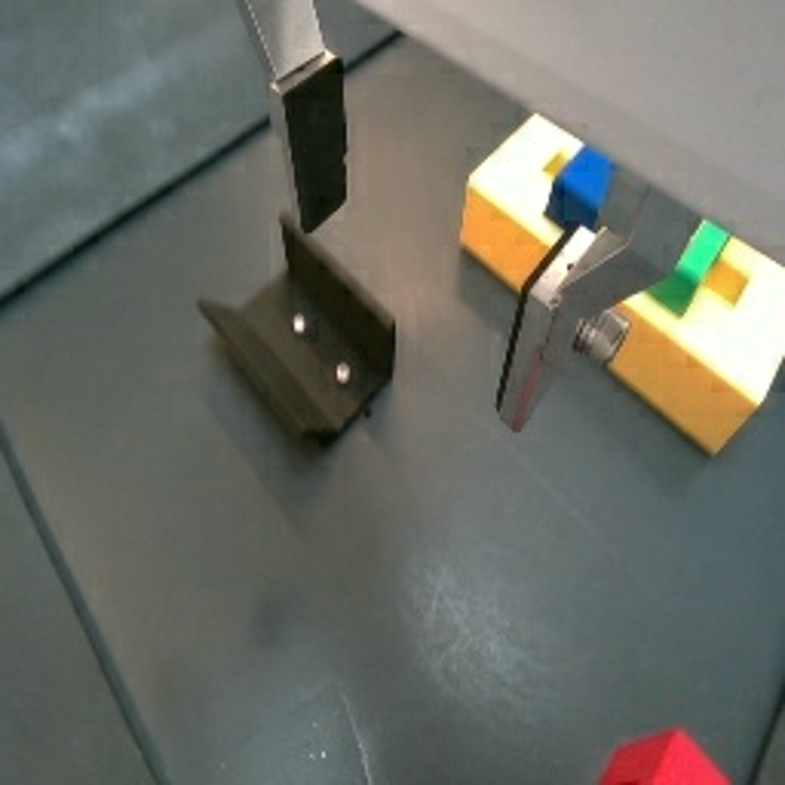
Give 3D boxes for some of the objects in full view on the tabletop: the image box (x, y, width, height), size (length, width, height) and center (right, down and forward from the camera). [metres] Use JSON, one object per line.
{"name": "black metal bracket", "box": [199, 215, 197, 227], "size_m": [0.118, 0.088, 0.044], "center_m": [-0.070, -0.029, 0.348]}

